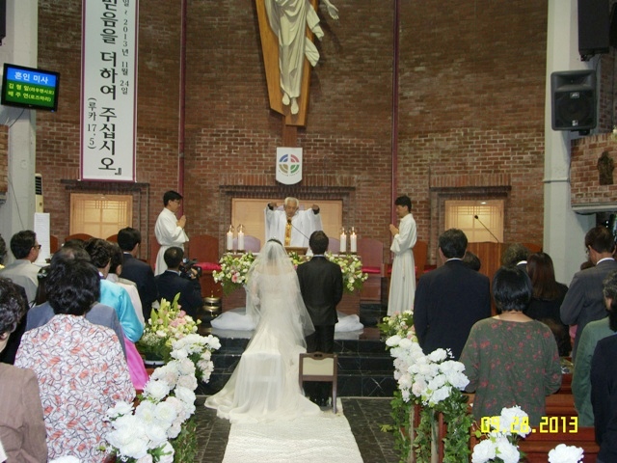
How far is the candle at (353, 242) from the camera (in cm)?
1220.0
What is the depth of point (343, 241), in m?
11.505
